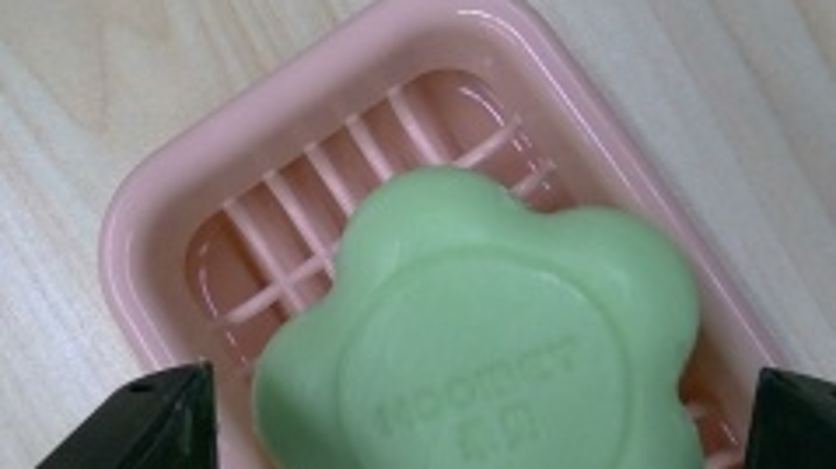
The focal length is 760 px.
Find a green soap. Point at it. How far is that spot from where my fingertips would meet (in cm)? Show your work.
Where the fingertips would meet: at (464, 397), depth ≈ 11.2 cm
Green soap: at (470, 411), depth ≈ 9.9 cm
Ahead = object depth − fingertip depth = 9.9 − 11.2 = -1.3 cm
Right of the fingertips ≈ 0.0 cm
Down from the fingertips ≈ 0.1 cm
Straight-line distance = √(ahead² + right² + down²) = √((-1.3)² + 0.0² + 0.1²) = 1.3 cm
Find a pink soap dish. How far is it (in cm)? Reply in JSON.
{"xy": [438, 82], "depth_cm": 13.1}
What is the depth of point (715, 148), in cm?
15.0
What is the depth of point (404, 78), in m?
0.125
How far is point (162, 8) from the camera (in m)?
0.158
